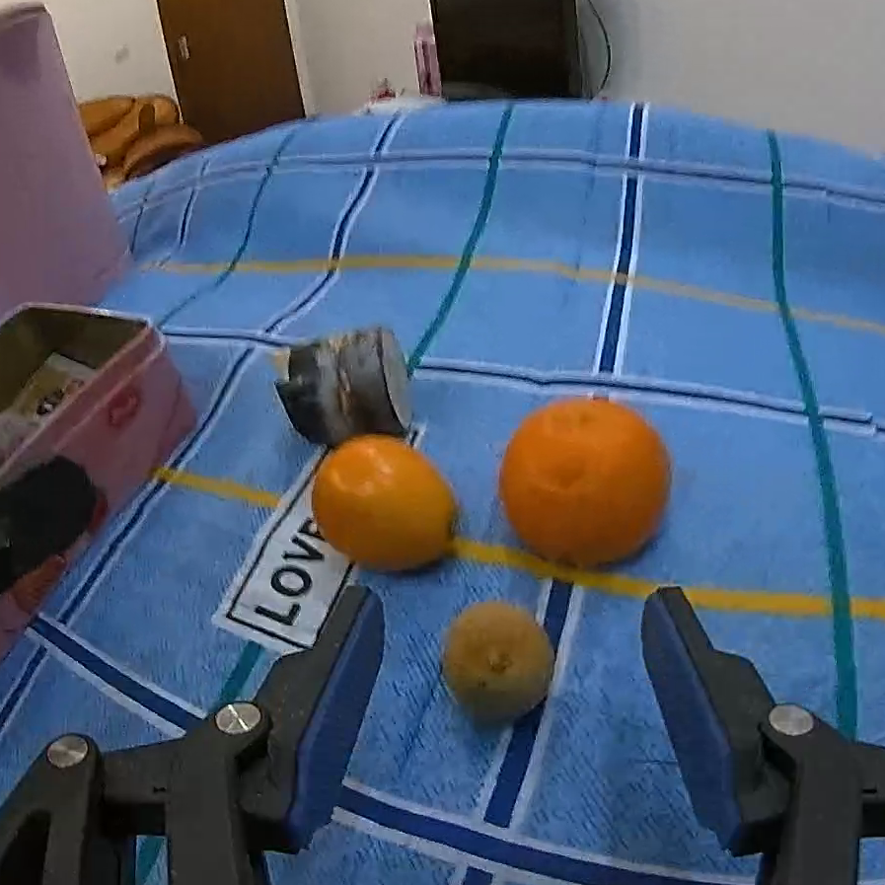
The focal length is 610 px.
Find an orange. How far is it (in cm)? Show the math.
Position in the image: (587, 475)
Edges: (563, 562), (606, 399)
Size in pixels = sqrt((606 - 563)^2 + (562 - 399)^2) = 169 px
True size: about 4.5 cm
Depth = focal length * true size / size in pixels = 610 * 4.5 / 169 = 16.2 cm
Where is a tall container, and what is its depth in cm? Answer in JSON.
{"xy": [17, 257], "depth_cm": 28.7}
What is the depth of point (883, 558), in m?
0.151
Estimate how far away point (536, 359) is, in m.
0.236
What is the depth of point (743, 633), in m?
0.144
